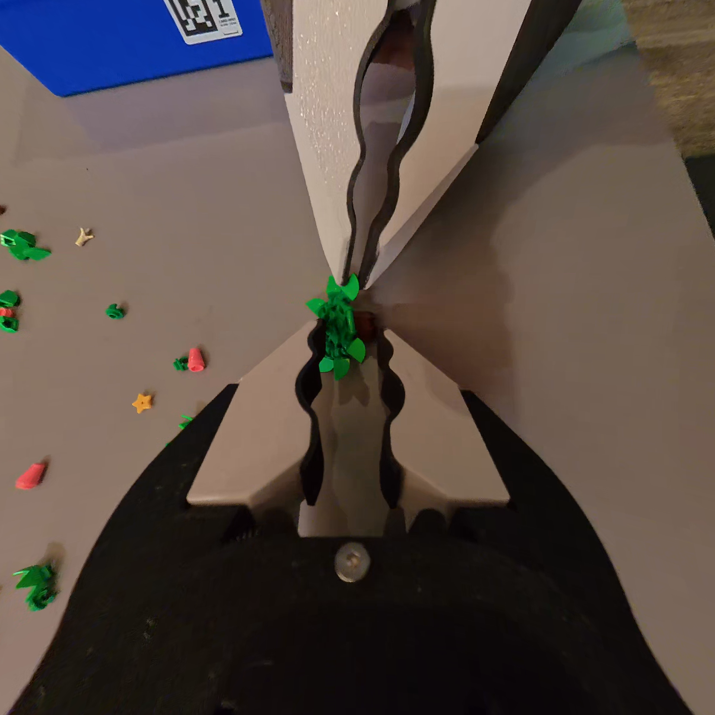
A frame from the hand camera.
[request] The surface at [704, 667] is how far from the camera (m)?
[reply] Approximately 0.114 m
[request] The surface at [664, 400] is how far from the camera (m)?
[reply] Approximately 0.140 m
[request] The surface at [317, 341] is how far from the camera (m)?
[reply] Approximately 0.125 m
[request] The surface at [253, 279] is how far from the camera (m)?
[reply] Approximately 0.175 m
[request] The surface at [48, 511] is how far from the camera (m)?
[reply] Approximately 0.150 m
